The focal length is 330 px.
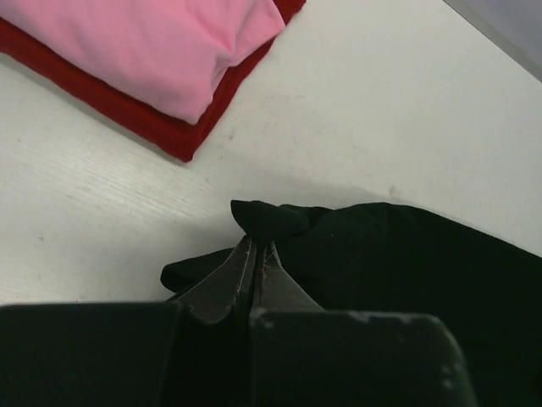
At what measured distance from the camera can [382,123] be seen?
1.214 feet

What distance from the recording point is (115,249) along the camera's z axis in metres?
0.27

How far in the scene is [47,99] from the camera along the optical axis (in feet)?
0.83

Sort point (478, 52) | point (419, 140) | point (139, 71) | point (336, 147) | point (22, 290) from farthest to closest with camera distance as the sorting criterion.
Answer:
point (478, 52) → point (419, 140) → point (336, 147) → point (22, 290) → point (139, 71)

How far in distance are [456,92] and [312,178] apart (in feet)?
0.78

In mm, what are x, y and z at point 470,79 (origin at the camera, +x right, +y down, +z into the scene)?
(260, -165, 426)

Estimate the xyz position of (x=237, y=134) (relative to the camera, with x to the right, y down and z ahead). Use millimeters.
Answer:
(-29, -67, 307)

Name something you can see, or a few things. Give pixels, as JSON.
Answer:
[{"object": "pinched black cloth", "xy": [271, 218]}]

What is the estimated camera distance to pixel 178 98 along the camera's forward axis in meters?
0.22

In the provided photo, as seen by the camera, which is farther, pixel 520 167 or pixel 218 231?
pixel 520 167

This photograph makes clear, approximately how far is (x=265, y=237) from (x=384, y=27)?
353 mm

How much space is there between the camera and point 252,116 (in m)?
0.31

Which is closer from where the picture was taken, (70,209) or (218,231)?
(70,209)

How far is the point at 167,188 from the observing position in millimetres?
283

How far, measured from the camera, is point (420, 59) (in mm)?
396

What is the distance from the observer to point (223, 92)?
277 mm

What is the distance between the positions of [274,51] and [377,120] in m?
0.14

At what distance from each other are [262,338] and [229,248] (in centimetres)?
27.2
